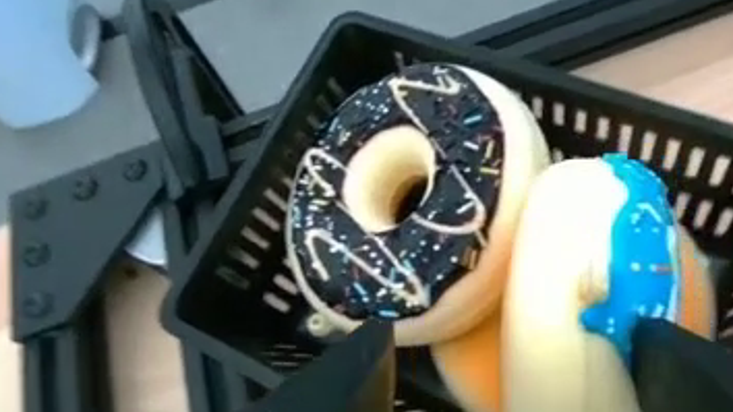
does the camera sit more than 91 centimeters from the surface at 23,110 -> Yes.
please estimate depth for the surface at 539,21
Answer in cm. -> 24.9 centimeters.
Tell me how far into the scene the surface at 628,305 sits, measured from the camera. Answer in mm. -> 103 millimeters.
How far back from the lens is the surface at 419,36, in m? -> 0.211 meters.
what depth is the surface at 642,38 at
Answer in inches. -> 9.9 inches.
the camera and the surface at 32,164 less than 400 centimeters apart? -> Yes.
